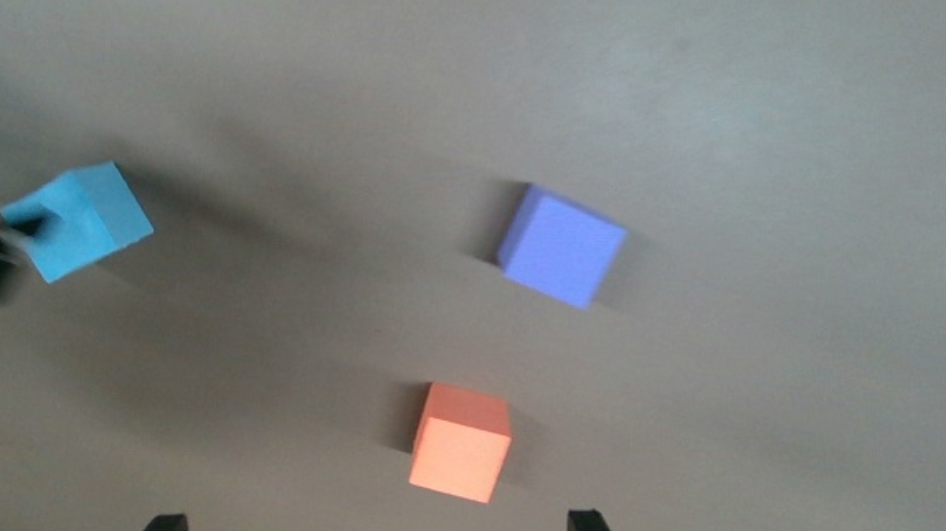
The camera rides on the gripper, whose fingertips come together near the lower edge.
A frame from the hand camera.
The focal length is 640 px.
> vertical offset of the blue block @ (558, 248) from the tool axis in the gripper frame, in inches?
2.3 inches up
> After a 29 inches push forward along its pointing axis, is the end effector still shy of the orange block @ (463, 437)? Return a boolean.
False
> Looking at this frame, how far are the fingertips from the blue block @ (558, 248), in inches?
11.4 inches
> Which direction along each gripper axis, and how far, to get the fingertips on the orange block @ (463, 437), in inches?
1.7 inches right / 3.3 inches down / 11.7 inches forward
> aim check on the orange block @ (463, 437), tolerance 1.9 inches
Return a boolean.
False
